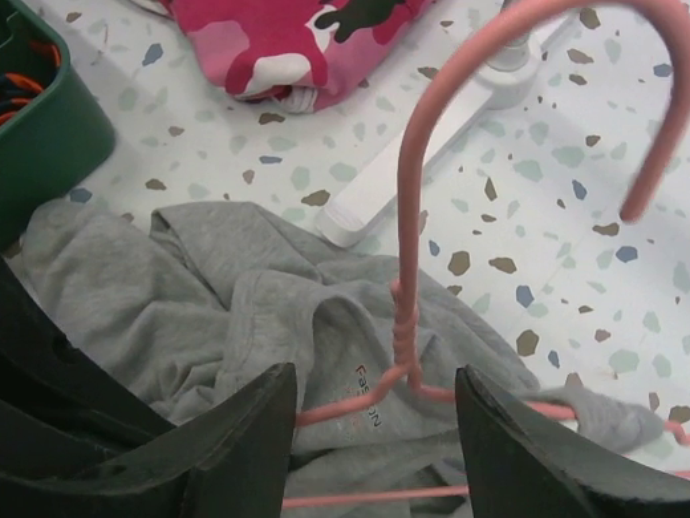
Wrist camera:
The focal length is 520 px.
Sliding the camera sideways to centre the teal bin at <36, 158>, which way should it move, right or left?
left
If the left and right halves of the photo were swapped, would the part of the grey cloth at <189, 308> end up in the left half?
no
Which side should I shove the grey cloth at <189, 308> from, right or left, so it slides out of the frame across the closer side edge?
right
